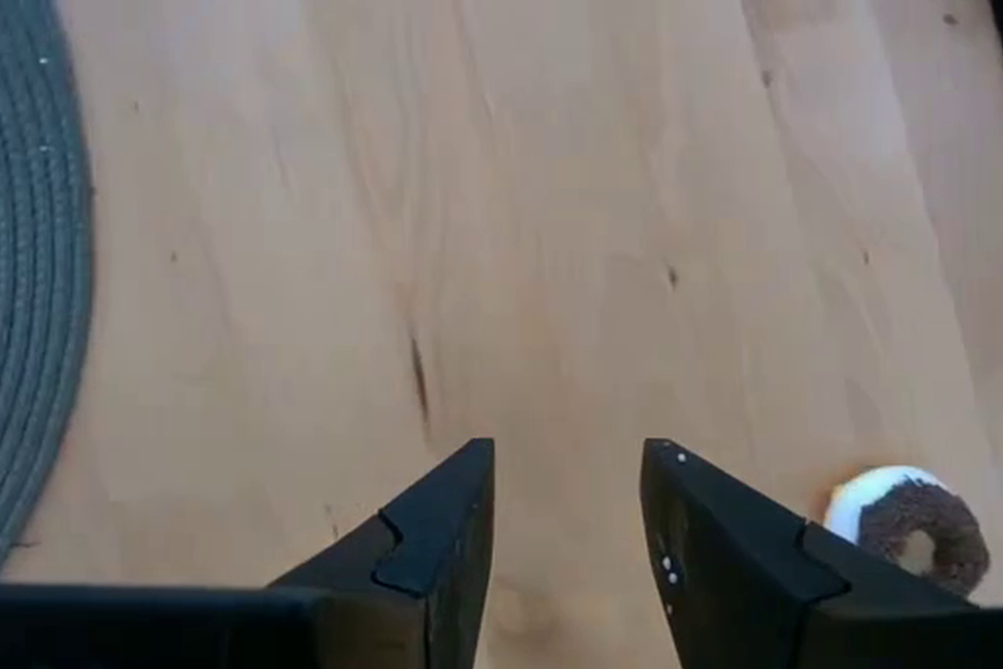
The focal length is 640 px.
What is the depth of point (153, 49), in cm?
18.9
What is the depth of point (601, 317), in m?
0.20
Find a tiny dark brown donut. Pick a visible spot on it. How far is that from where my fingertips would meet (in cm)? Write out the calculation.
Where the fingertips would meet: at (559, 470), depth ≈ 11.0 cm
Tiny dark brown donut: at (906, 529), depth ≈ 19.7 cm
Forward = object depth - fingertip depth = 19.7 - 11.0 = 8.7 cm
Right of the fingertips ≈ 11.7 cm
Down from the fingertips ≈ 3.4 cm
Straight-line distance = sqrt(forward^2 + right^2 + down^2) = sqrt(8.7^2 + 11.7^2 + 3.4^2) = 15.0 cm
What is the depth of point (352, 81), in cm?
19.7
